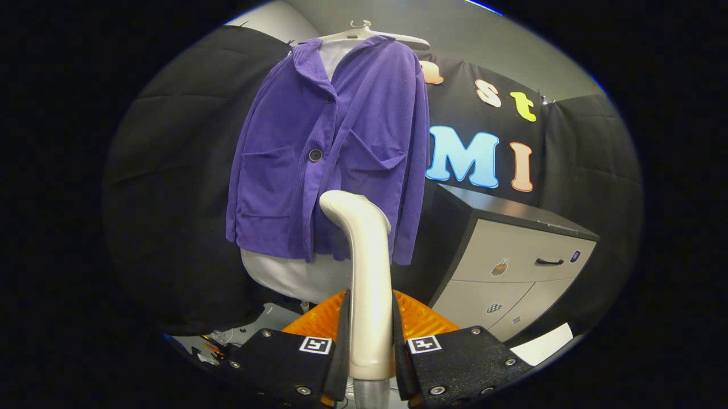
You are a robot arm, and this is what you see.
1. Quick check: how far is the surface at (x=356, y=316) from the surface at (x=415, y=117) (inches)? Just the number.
13.5
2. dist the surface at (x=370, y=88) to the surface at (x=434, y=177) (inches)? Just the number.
23.7
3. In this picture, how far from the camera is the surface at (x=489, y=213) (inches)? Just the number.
10.4
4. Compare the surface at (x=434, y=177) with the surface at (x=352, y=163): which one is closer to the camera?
surface at (x=352, y=163)
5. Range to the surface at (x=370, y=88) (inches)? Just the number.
10.1
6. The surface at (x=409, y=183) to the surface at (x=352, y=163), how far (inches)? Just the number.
4.1
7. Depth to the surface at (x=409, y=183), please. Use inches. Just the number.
12.3
